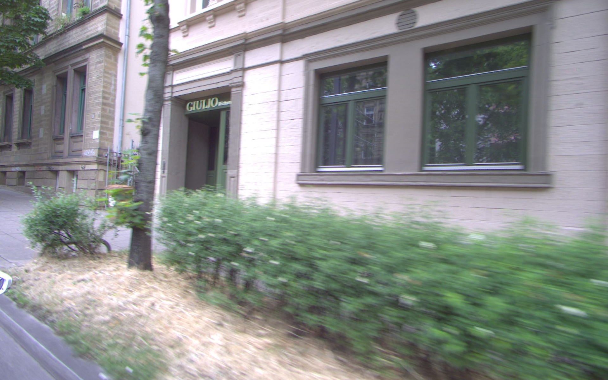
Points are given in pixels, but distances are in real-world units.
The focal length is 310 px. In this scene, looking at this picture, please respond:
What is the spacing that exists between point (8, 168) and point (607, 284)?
18815 mm

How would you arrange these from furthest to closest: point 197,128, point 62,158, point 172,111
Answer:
point 62,158 > point 197,128 > point 172,111

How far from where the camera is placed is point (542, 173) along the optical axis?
3.94 m

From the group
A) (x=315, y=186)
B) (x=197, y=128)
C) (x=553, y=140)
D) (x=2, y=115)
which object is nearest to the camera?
(x=553, y=140)

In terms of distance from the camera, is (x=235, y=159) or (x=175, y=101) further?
(x=175, y=101)

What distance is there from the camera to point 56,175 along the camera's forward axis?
38.0 feet

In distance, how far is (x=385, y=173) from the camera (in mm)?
5017

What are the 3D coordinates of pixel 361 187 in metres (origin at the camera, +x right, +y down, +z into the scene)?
(0.94, -0.17, 5.22)

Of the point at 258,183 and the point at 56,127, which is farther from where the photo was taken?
the point at 56,127

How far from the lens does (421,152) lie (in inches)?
193

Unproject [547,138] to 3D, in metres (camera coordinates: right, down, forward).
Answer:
(3.06, -0.74, 3.95)

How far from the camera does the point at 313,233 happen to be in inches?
90.3

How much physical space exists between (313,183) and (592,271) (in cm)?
436

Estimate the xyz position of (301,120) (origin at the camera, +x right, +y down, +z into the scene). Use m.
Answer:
(-0.07, -1.42, 5.94)

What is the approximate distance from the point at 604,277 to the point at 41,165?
15.2m

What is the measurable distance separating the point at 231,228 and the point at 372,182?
3118 millimetres

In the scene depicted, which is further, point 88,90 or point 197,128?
point 88,90

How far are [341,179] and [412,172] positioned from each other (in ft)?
3.86

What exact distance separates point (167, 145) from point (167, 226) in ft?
18.5

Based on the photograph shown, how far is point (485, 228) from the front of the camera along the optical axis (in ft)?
14.1

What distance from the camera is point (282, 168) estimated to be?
6.10 meters

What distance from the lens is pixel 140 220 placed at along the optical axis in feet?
11.9

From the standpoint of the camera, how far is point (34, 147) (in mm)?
12399
